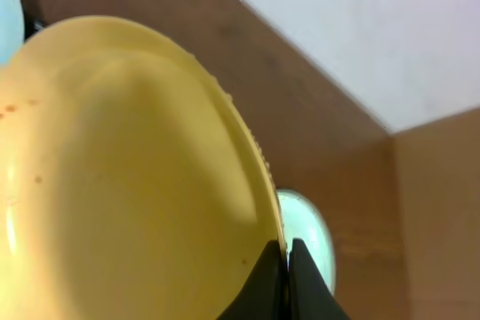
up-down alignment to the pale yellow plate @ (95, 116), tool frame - Up by 3.3 centimetres.
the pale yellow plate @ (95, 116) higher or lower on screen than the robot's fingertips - Higher.
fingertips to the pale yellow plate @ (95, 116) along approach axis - 5.6 centimetres.
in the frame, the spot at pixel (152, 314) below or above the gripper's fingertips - Below.
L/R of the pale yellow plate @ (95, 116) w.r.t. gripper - Left.
